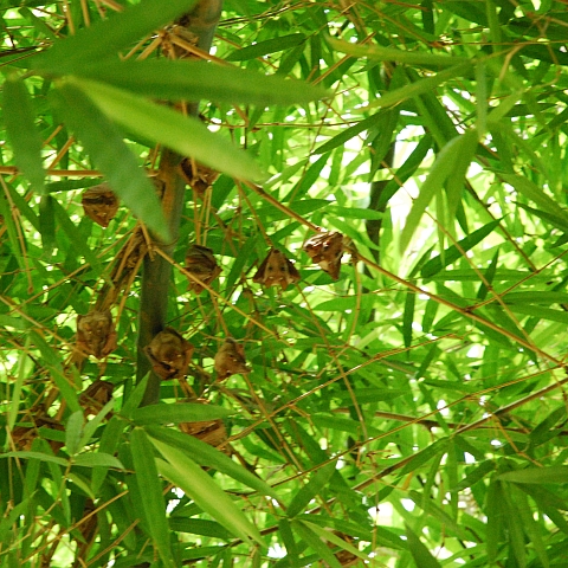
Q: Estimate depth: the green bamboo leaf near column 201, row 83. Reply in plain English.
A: The estimated depth of the green bamboo leaf near column 201, row 83 from the camera is 106.4 cm.
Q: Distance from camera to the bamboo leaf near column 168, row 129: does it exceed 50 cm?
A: yes
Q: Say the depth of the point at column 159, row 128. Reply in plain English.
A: The distance between the lens and the point at column 159, row 128 is 105.0 cm.
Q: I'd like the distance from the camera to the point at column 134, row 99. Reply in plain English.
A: The point at column 134, row 99 has a depth from the camera of 105.5 cm.
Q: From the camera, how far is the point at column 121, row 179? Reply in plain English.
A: From the lens, the point at column 121, row 179 is about 106.6 cm away.
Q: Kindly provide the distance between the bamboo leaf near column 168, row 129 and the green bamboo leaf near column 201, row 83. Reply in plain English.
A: The distance of the bamboo leaf near column 168, row 129 from the green bamboo leaf near column 201, row 83 is about 4.9 cm.
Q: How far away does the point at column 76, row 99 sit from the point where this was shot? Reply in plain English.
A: The point at column 76, row 99 lies at roughly 109.9 cm from the camera.
